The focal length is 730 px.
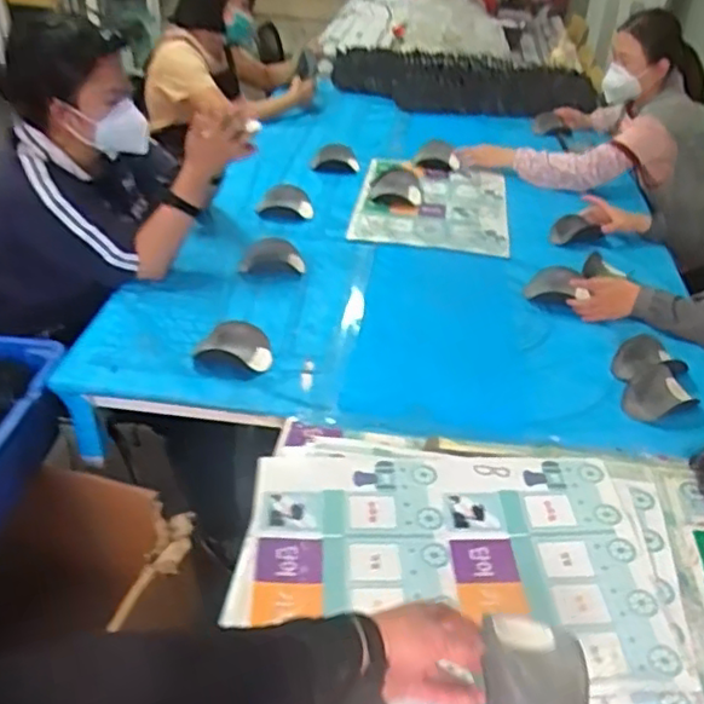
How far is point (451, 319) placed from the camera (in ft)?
4.948

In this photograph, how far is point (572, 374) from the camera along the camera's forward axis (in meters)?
1.382

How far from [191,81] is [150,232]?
49.38 inches

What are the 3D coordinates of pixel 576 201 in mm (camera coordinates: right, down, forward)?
(620, -416, 1999)

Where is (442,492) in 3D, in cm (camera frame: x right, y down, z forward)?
(13.8, 21.5, 111.0)

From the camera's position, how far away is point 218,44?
2731 mm

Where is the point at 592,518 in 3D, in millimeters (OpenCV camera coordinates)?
(357, 247, 1069)

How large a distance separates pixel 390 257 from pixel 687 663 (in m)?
1.131

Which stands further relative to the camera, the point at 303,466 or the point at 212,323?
the point at 212,323

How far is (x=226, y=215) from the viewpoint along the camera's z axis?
76.70 inches

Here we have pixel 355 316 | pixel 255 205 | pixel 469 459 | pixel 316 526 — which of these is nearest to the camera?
pixel 316 526

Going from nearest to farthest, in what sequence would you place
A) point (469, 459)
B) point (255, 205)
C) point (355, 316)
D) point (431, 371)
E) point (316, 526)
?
point (316, 526) < point (469, 459) < point (431, 371) < point (355, 316) < point (255, 205)

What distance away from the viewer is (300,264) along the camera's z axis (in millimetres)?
1676

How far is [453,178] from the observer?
2.234m

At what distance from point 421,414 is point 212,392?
36.9cm

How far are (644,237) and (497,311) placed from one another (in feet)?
2.149

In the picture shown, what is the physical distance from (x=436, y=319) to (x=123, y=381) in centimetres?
61.9

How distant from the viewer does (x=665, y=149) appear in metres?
2.298

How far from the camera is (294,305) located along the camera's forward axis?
1.572 metres

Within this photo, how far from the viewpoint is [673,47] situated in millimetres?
2144

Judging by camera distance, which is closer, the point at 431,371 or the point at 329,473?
the point at 329,473

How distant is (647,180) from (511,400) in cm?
131.3
